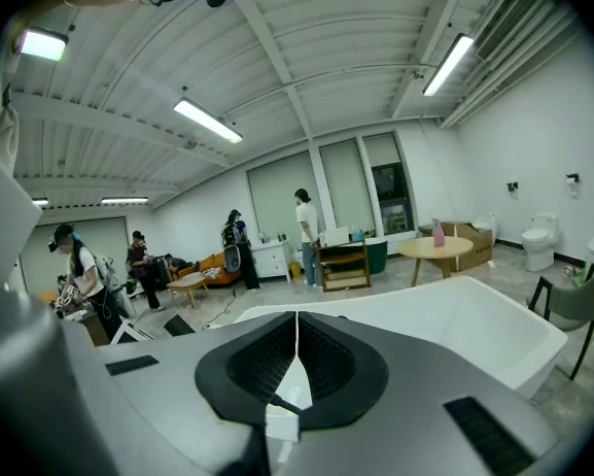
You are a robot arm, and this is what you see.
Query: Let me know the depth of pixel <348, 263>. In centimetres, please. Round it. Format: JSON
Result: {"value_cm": 236}
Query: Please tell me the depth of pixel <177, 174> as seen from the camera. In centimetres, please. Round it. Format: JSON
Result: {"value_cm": 302}
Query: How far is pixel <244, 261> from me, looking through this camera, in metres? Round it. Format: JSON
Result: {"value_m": 2.72}
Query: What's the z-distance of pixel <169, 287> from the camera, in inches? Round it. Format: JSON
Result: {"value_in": 96}
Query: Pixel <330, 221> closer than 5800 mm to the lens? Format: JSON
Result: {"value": true}
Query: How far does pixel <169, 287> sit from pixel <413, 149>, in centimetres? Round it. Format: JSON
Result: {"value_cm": 547}
